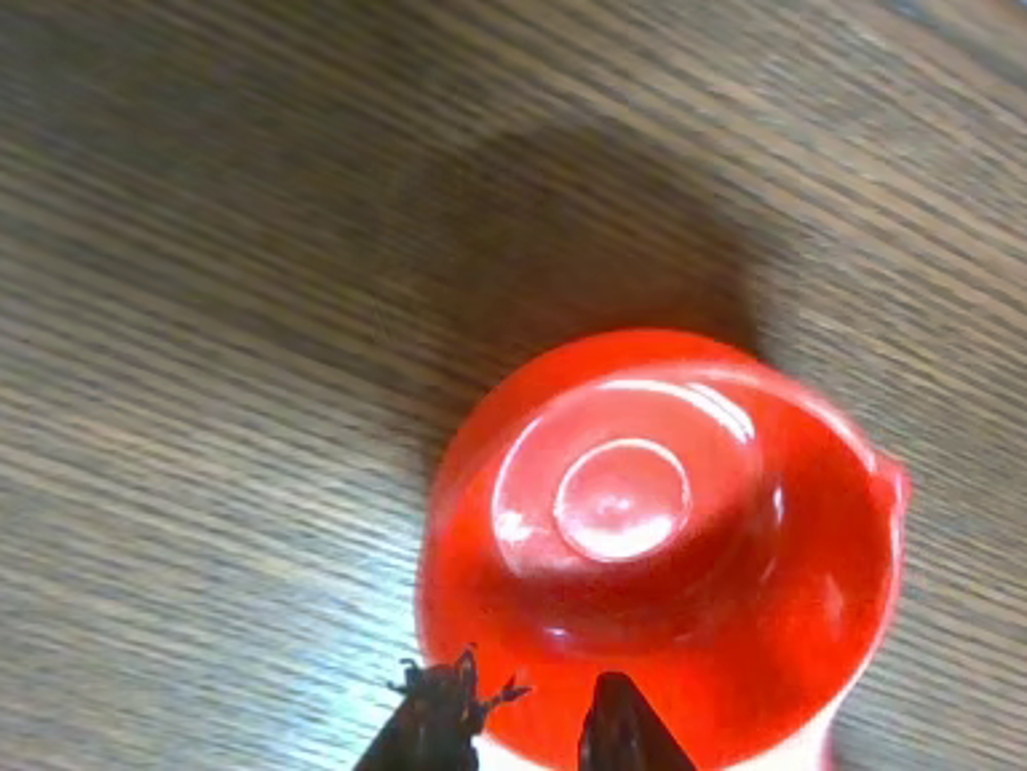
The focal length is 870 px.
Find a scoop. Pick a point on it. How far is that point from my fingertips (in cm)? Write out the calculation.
Where the fingertips would meet: pixel (533, 714), depth ~ 9.5 cm
Scoop: pixel (669, 501), depth ~ 12.1 cm
Forward = object depth - fingertip depth = 12.1 - 9.5 = 2.6 cm
Right of the fingertips ~ 1.9 cm
Down from the fingertips ~ -2.0 cm
Distance = sqrt(forward**2 + right**2 + down**2) = sqrt(2.6**2 + 1.9**2 + (-2.0)**2) = 3.8 cm
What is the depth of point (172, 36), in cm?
10.4
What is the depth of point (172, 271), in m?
0.111
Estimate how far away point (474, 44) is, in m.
0.109
